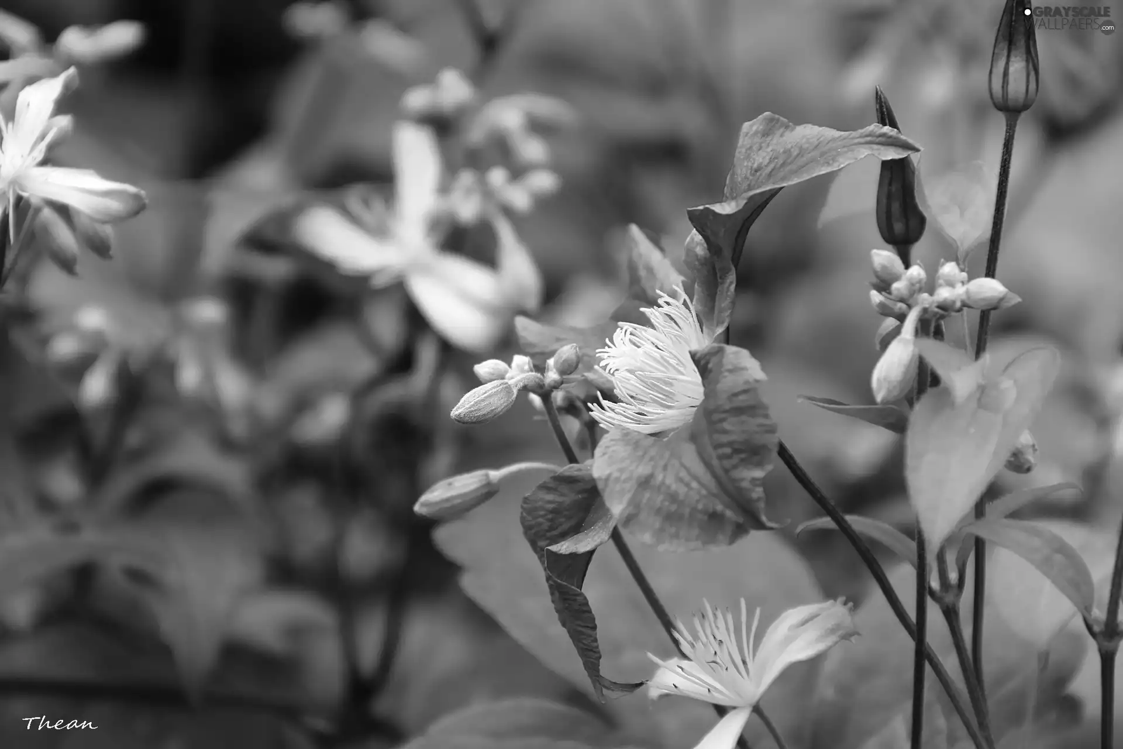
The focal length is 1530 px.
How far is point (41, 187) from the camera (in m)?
0.197
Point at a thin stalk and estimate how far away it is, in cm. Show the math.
Location: (981, 350)
Opposite edges: (985, 696), (1012, 112)
Span in the image = √((1012 - 985)² + (696 - 112)²) = 585 px
Actual span ≈ 7.0 cm
Depth = focal length · actual span / span in the image = 1530 · 7.0 / 585 = 18.3 cm
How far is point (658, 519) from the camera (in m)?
0.169
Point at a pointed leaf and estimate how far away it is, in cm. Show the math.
Location: (569, 569)
Opposite edges: (551, 477), (601, 697)
Span in the image = √((601 - 551)² + (697 - 477)²) = 226 px
Actual span ≈ 2.7 cm
Depth = focal length · actual span / span in the image = 1530 · 2.7 / 226 = 18.3 cm
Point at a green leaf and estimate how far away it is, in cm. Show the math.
Location: (758, 186)
Opposite edges: (693, 274), (868, 126)
Span in the image = √((868 - 693)² + (274 - 126)²) = 229 px
Actual span ≈ 2.7 cm
Depth = focal length · actual span / span in the image = 1530 · 2.7 / 229 = 18.0 cm
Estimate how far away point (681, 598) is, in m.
0.247
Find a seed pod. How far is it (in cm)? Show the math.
Location: (898, 190)
Opposite edges: (879, 86), (906, 260)
Span in the image = √((906 - 879)² + (260 - 86)²) = 176 px
Actual span ≈ 2.1 cm
Depth = focal length · actual span / span in the image = 1530 · 2.1 / 176 = 18.3 cm
